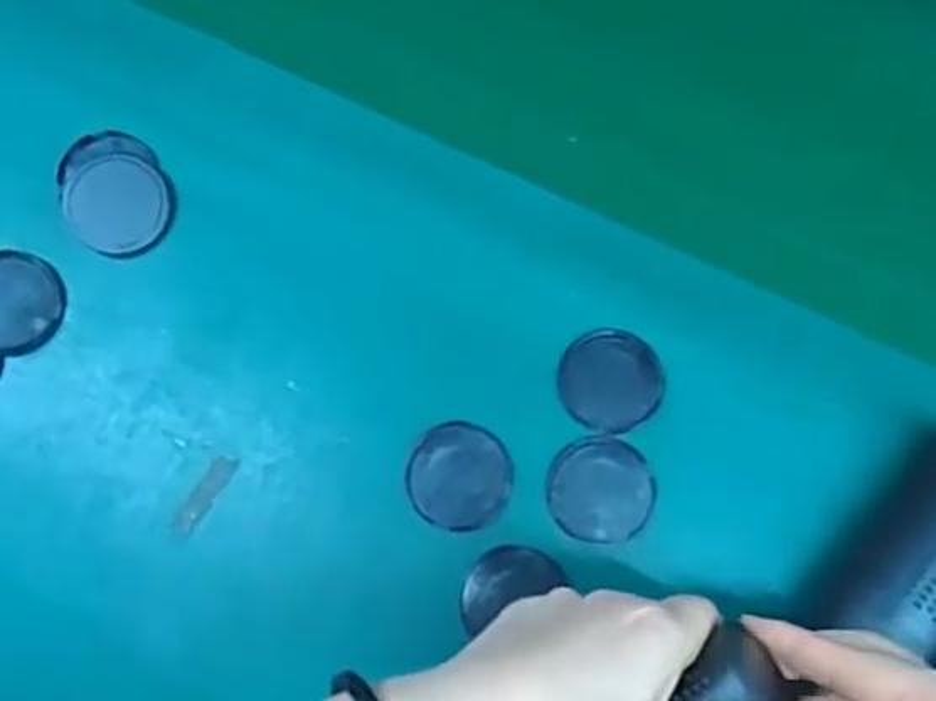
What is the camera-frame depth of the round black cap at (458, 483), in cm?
47.7
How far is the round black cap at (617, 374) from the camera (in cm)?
48.5
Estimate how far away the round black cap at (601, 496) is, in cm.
47.4
